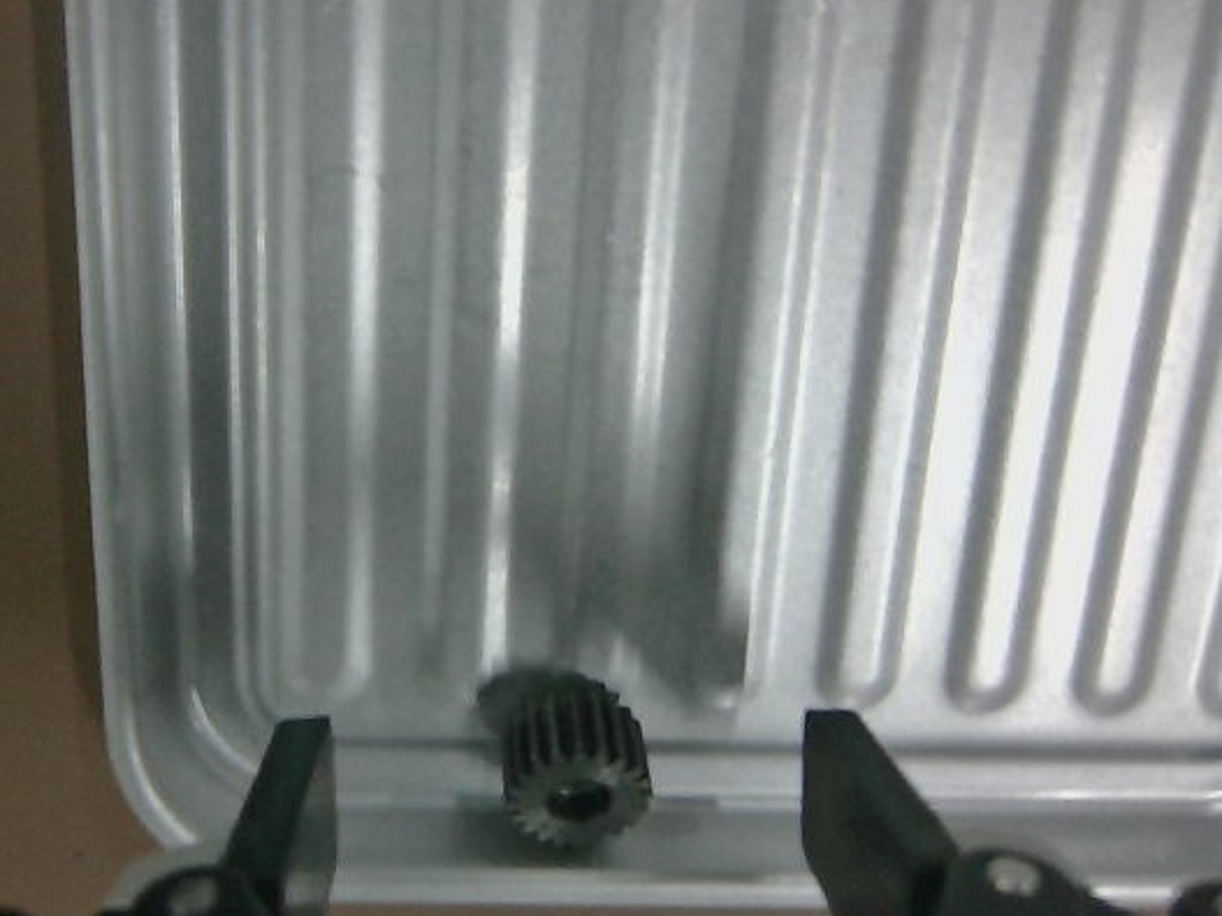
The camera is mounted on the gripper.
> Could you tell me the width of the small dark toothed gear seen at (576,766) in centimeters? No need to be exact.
2 centimetres
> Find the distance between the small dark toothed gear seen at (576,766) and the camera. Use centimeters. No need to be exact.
15 centimetres
